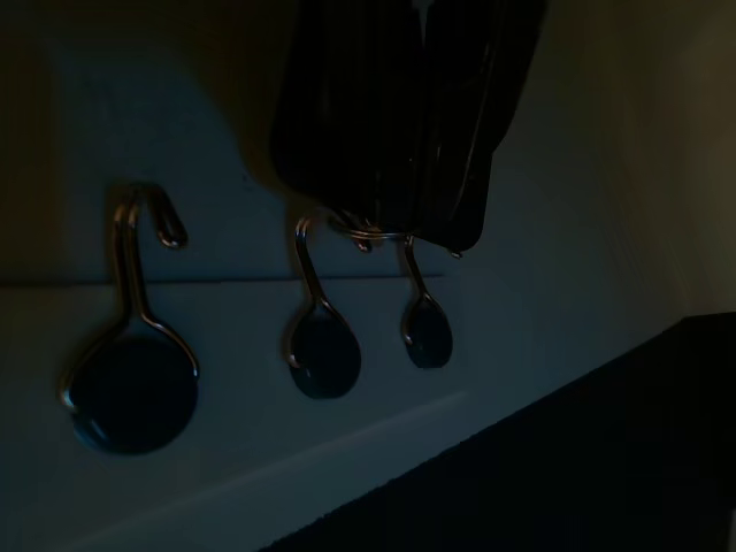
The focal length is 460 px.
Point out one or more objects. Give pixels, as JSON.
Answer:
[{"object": "thin metal ring", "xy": [382, 236]}]

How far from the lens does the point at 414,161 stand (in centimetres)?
7.6

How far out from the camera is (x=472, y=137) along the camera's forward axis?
0.07m

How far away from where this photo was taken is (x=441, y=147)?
74 mm

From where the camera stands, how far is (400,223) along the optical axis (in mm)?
85
